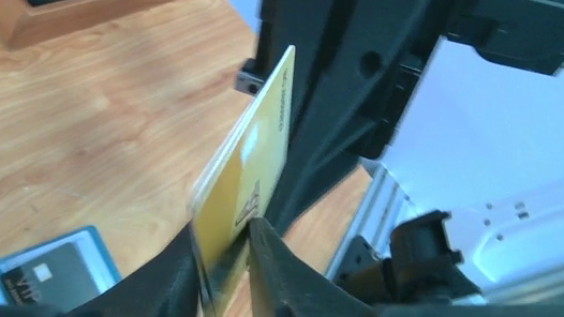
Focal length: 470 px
**Question:** Reading the scene right to left like a line of text, which comes first, the black VIP card at (49,281) or the gold card at (236,182)?
**Answer:** the gold card

**Question:** Sweeping your eyes right to left across the picture, which one do you see second, the black VIP card at (49,281) or the gold card at (236,182)?
**Answer:** the black VIP card

**Question:** If the robot collected items in top-down order as shown in the photo, which of the black VIP card at (49,281) or the gold card at (236,182) would be collected later?
**Answer:** the black VIP card

